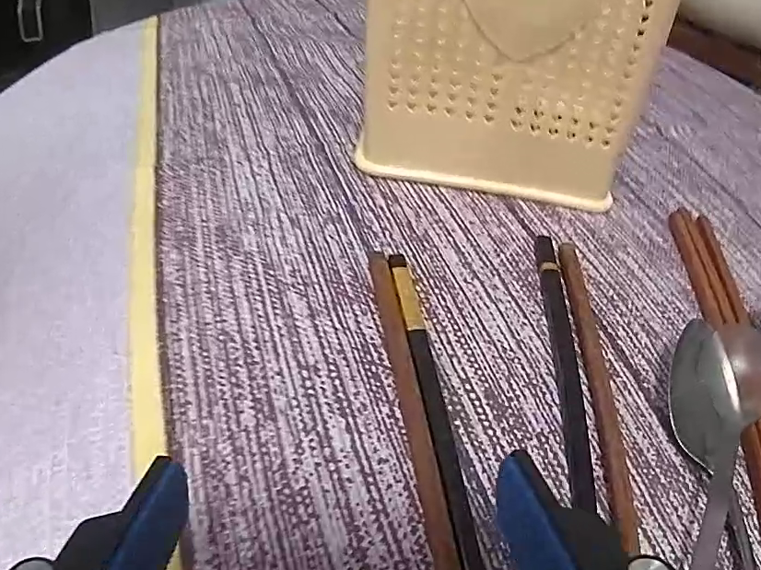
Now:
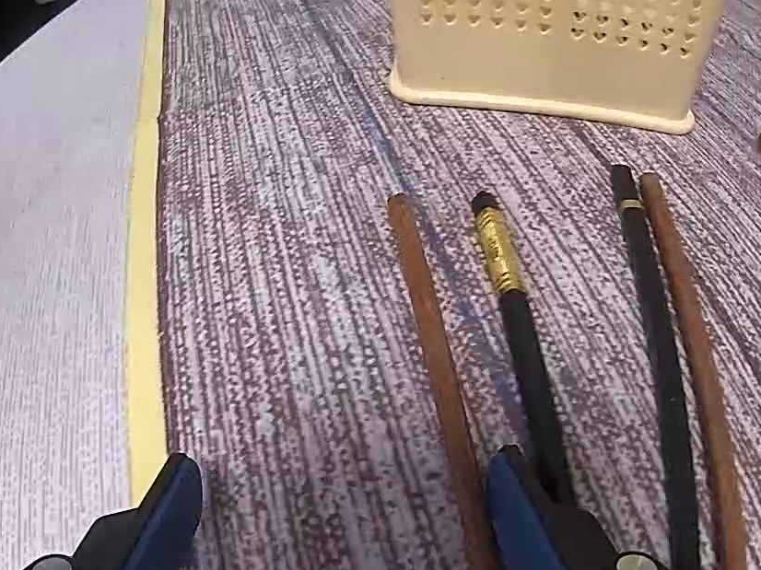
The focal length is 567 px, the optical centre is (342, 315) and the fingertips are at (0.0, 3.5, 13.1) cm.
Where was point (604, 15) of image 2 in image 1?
[541, 110]
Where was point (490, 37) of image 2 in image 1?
[443, 124]
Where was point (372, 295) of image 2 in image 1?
[336, 325]
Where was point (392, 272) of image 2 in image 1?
[352, 308]
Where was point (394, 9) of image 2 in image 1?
[365, 95]
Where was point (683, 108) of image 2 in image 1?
[603, 191]
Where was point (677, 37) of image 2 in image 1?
[600, 131]
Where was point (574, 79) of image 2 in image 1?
[510, 164]
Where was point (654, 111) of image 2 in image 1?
[577, 193]
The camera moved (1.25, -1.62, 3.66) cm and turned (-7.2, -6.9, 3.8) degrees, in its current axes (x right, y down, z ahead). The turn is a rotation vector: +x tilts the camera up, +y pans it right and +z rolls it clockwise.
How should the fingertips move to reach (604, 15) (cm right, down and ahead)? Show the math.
In image 1: (541, 110)
Lens distortion: too large to triangulate
Depth ≈ 16.8 cm
Right of the camera ≈ 9.5 cm
Down from the camera ≈ -10.9 cm
From the fingertips = (right, down, depth) - fingertips = (9.5, -10.9, 16.8) - (0.0, 3.5, 13.1) = (9.5, -14.4, 3.7) cm
Between the fingers? no
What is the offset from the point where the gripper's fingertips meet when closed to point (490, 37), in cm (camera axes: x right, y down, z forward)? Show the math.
In image 1: (443, 124)
Lens distortion: too large to triangulate
Depth ≈ 18.8 cm
Right of the camera ≈ 5.5 cm
Down from the camera ≈ -10.4 cm
From the fingertips = (right, down, depth) - fingertips = (5.5, -10.4, 18.8) - (0.0, 3.5, 13.1) = (5.5, -13.9, 5.7) cm
Between the fingers? no
